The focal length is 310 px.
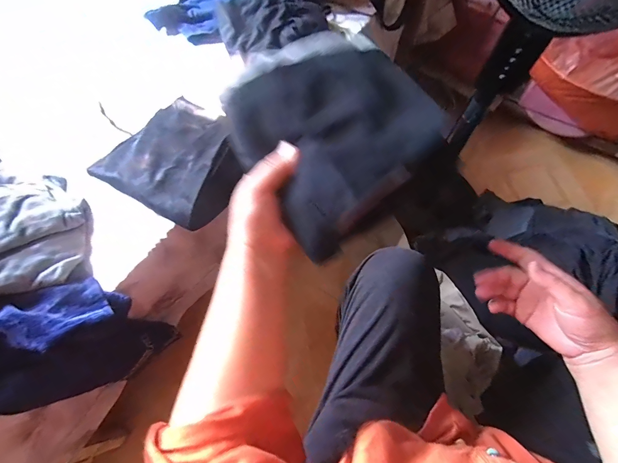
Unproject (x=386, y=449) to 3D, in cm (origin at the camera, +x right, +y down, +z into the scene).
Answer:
(7.5, 21.0, 29.8)

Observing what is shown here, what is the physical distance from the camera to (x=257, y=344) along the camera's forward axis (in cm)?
31.2

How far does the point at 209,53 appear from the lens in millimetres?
692

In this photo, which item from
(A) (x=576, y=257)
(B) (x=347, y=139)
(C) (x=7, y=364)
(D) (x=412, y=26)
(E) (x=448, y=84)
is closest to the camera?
(B) (x=347, y=139)

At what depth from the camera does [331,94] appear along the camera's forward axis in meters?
0.33

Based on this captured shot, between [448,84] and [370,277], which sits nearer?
[370,277]

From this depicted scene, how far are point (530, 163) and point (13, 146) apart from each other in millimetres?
1463

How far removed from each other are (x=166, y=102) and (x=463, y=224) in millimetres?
903

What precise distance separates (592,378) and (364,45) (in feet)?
1.54

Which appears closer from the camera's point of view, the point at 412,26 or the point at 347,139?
the point at 347,139

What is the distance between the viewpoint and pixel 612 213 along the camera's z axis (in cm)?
117.4

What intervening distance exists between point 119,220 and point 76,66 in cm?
46.9

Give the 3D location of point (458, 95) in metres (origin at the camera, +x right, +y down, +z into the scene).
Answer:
(0.541, -0.495, 1.122)

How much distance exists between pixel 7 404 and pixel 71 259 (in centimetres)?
21.4

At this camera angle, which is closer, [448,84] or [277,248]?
[277,248]

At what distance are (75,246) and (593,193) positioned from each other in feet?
5.34

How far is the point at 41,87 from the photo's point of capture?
706mm

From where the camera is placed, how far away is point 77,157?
626mm

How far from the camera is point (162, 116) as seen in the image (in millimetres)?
588

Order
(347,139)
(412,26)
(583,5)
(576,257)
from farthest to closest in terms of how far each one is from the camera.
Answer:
(412,26) → (576,257) → (583,5) → (347,139)

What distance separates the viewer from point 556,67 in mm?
812

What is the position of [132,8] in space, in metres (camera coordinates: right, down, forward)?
(-0.474, -0.600, 0.831)

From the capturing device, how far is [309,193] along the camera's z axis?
31.5 centimetres
